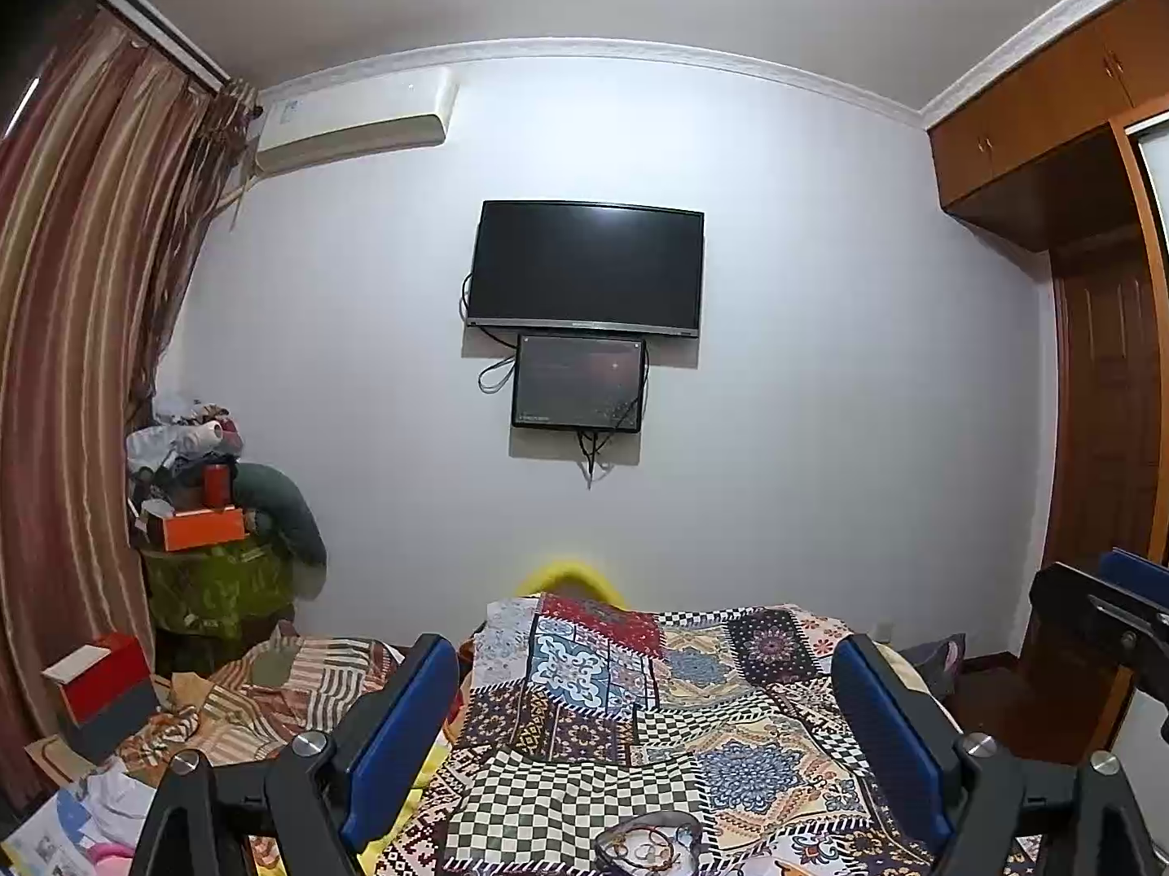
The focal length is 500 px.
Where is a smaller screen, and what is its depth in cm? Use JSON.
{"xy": [577, 382], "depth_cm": 146.2}
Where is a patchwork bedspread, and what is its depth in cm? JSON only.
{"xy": [726, 760], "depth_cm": 52.8}
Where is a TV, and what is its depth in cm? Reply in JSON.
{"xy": [586, 268], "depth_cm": 141.9}
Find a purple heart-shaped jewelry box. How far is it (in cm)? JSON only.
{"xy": [651, 861], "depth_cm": 36.3}
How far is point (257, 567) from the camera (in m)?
1.226
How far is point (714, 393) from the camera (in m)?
1.586
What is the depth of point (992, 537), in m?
1.788
